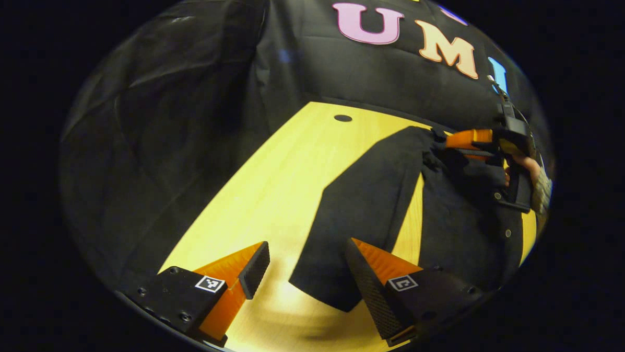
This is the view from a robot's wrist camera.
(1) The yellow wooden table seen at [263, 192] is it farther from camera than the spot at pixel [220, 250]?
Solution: Yep
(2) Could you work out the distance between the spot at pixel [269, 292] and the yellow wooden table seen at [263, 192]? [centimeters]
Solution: Best guess: 13.8 centimeters.
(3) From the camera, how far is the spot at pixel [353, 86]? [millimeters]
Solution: About 606 millimeters from the camera.
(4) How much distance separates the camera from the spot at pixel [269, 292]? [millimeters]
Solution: I'd say 114 millimeters.
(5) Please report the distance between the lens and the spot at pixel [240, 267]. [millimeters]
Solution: It's roughly 84 millimeters from the lens.
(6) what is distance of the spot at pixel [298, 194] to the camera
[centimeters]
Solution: Its depth is about 21.1 centimeters.
